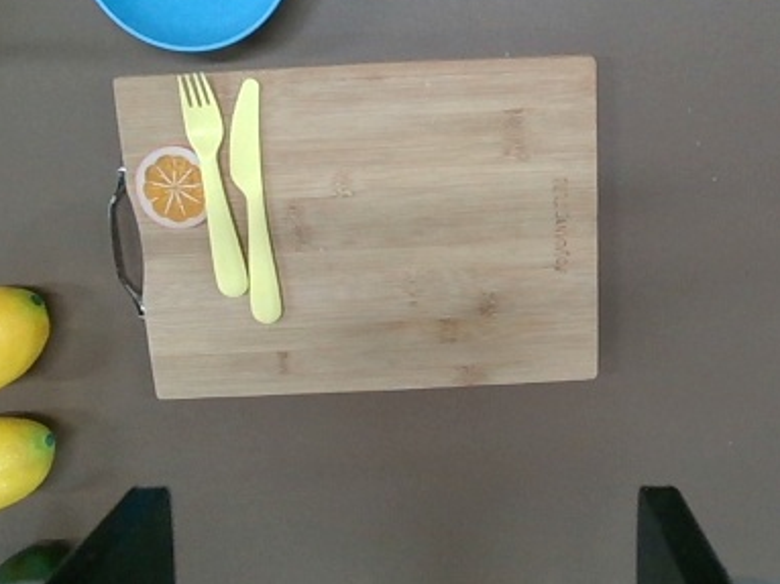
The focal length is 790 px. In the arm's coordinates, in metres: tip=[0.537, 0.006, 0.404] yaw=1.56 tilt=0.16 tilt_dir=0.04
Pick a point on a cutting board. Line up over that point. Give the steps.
Cutting board: pixel (430, 186)
Spot straight below the gripper: (436, 157)
Gap right in the image: about -0.005 m
Gap up in the image: about -0.020 m
Image right, in the arm's axes = (cos(yaw), sin(yaw)) = (cos(1.56), sin(1.56)) = (0.011, 1.000)
Image up, in the arm's axes = (-sin(yaw), cos(yaw)) = (-1.000, 0.011)
Move = gap right * image right + gap up * image up = -0.005 * (0.011, 1.000) + (-0.020) * (-1.000, 0.011) = (0.020, -0.005) m
New position = tip + move = (0.537, 0.006) + (0.020, -0.005) = (0.557, 0.001) m
Length of the move = sqrt(0.020^2 + (-0.005)^2) = 0.021 m
Already lined up (within 0.02 m)? 0.021 >= 0.02, so no
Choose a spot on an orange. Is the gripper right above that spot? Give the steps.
Orange: pixel (168, 182)
Spot straight below the gripper: (436, 157)
Gap right in the image: about -0.186 m
Gap up in the image: about -0.012 m
Image right, in the arm's axes = (cos(yaw), sin(yaw)) = (cos(1.56), sin(1.56)) = (0.011, 1.000)
Image up, in the arm's axes = (-sin(yaw), cos(yaw)) = (-1.000, 0.011)
Move = gap right * image right + gap up * image up = -0.186 * (0.011, 1.000) + (-0.012) * (-1.000, 0.011) = (0.010, -0.186) m
New position = tip + move = (0.537, 0.006) + (0.010, -0.186) = (0.547, -0.180) m
Length of the move = sqrt(0.010^2 + (-0.186)^2) = 0.186 m
Lined up (within 0.02 m)? 0.186 >= 0.02, so no
